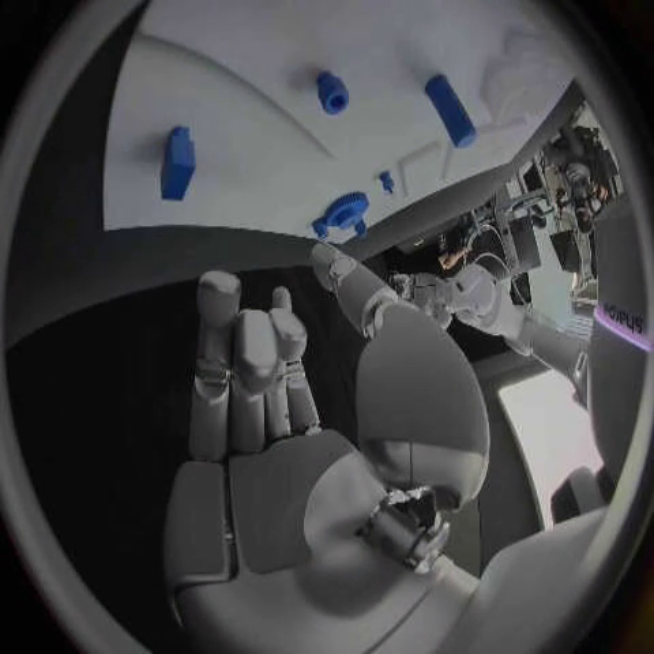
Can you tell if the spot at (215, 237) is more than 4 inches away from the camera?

Yes.

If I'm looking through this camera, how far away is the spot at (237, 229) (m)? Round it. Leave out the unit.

0.18

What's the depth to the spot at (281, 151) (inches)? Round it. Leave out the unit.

4

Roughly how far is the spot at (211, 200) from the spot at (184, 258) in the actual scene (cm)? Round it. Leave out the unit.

9

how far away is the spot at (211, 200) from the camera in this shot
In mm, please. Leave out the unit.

120

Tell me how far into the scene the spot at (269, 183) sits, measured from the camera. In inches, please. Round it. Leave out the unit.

5

